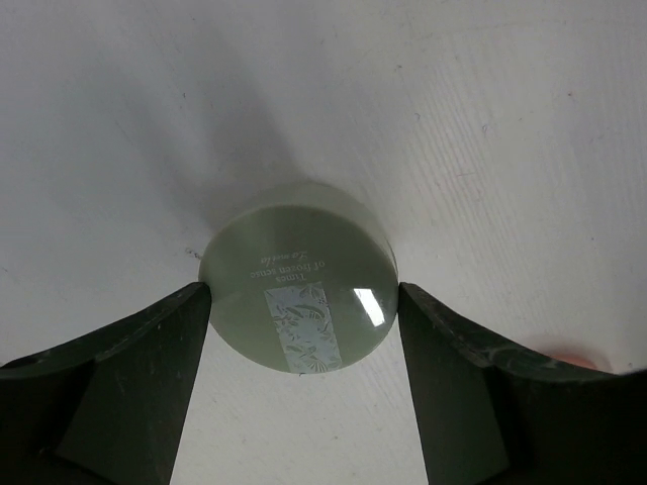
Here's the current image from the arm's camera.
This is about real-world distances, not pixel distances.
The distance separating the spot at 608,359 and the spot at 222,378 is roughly 19.5 cm.
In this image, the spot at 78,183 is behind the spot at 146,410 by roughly 6.6 cm.
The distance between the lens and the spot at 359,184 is 15.9 cm.
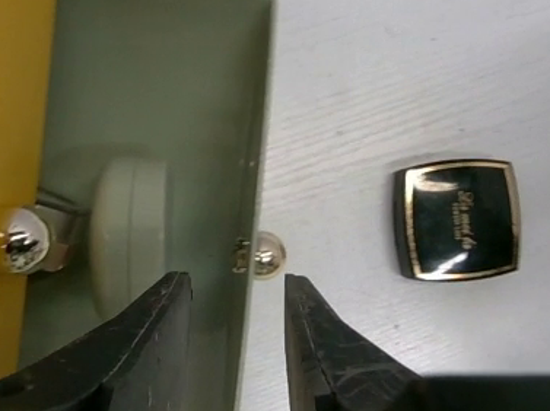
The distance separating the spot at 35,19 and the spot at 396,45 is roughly 20.1 cm.
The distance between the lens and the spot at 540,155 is 34.5 cm.
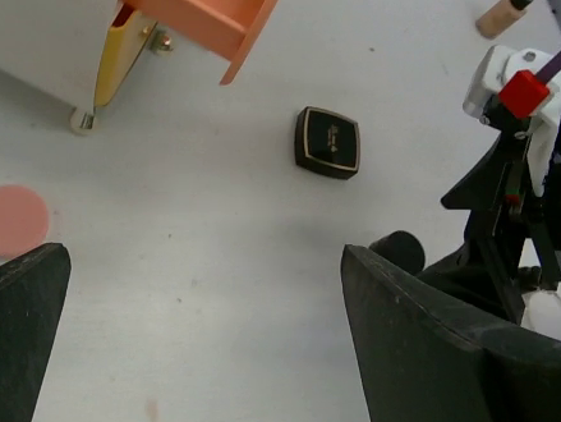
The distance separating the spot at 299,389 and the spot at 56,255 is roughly 33.2 cm.
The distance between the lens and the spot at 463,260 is 35.2 cm.
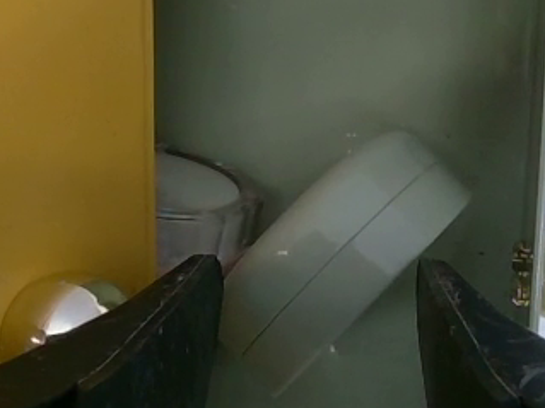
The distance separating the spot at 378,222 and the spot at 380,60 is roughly 8.4 cm.
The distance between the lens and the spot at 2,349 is 12.1 cm.
